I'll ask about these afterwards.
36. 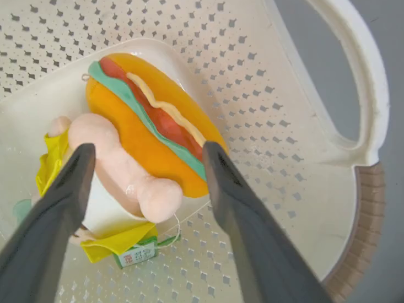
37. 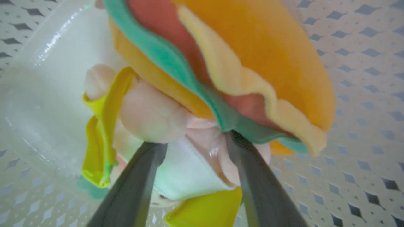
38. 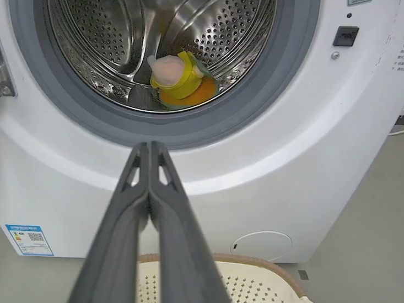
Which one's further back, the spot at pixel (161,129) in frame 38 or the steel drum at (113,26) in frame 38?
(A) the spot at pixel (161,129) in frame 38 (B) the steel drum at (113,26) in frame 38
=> B
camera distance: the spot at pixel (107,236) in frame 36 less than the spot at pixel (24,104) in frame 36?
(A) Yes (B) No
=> A
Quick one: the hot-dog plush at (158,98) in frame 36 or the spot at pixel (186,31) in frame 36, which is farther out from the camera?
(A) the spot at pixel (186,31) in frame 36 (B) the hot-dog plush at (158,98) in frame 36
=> A
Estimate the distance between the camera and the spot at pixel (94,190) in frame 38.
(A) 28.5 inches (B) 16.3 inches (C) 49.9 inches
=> B
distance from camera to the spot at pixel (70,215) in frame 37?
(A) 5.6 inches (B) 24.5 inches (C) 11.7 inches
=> A
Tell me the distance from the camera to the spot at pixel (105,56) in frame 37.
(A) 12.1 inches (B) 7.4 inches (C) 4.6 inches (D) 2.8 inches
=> C
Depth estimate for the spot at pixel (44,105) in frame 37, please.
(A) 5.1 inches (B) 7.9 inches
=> A
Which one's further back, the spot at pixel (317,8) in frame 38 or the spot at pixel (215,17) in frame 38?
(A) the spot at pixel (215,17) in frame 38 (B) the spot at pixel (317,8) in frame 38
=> A
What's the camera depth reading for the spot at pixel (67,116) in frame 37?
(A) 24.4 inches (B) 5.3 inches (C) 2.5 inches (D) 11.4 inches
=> B
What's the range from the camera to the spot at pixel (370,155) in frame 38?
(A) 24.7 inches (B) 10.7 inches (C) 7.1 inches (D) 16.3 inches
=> D
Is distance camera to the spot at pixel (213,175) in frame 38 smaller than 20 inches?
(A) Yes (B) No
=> A
